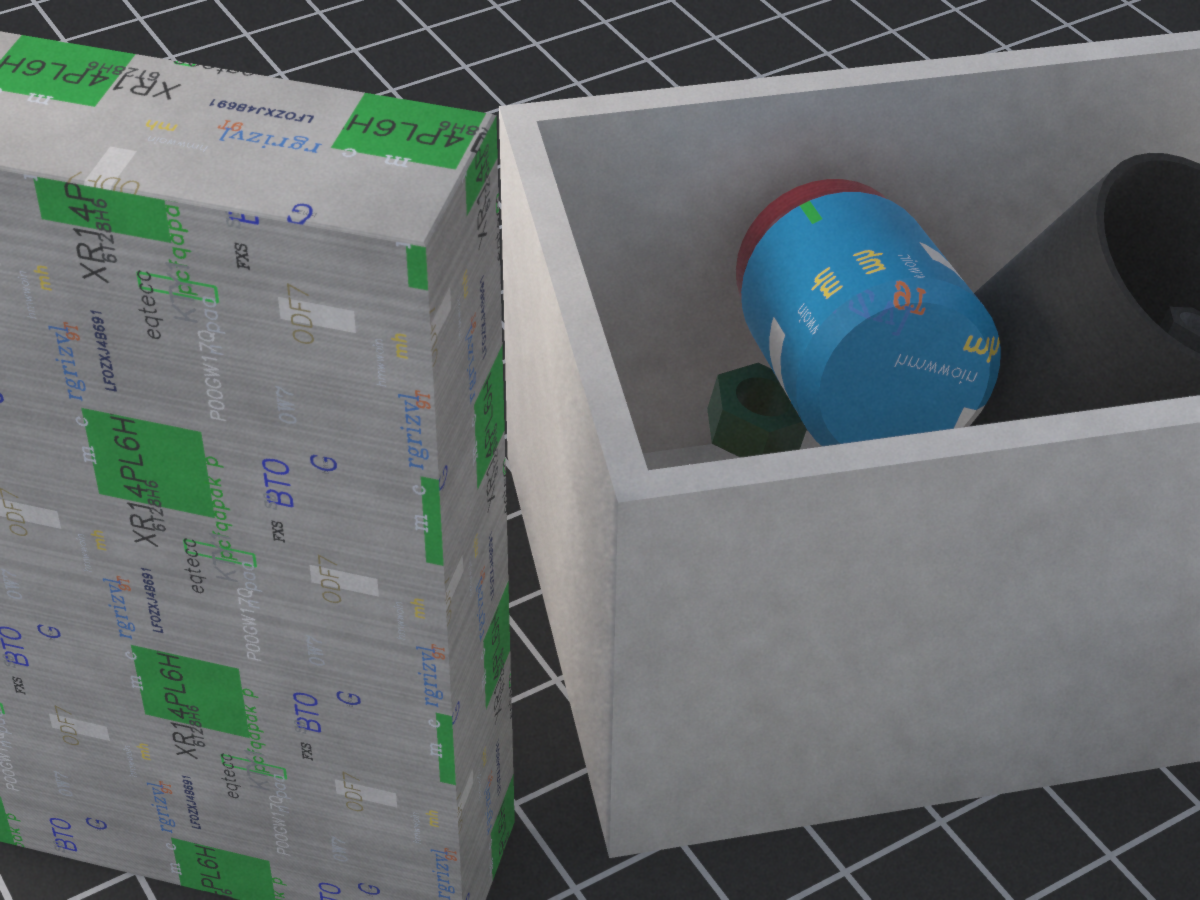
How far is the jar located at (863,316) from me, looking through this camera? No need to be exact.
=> 69 cm
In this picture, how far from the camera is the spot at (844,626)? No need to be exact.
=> 67 cm
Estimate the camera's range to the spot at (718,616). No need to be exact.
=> 66 cm
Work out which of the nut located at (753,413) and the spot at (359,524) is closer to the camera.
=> the spot at (359,524)
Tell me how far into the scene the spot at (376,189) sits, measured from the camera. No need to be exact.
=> 51 cm
